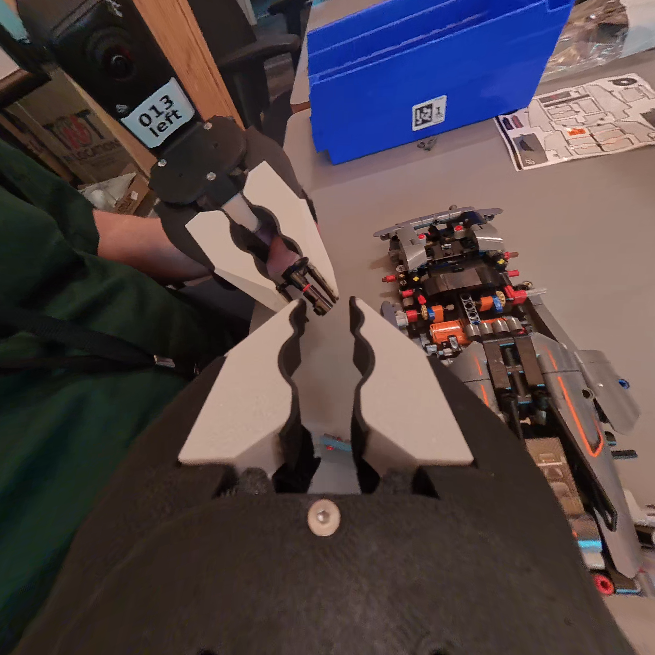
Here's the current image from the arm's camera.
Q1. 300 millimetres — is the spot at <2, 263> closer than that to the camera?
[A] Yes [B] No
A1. A

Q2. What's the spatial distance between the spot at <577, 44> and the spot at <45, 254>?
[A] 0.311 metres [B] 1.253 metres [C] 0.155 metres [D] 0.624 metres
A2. D

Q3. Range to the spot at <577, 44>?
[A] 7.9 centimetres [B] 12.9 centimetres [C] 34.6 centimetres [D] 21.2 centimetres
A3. C

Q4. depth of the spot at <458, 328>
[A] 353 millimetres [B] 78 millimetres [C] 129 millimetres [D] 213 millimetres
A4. D

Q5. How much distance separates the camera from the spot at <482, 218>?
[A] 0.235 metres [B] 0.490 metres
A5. A

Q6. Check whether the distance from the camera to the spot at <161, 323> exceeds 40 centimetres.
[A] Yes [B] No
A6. B

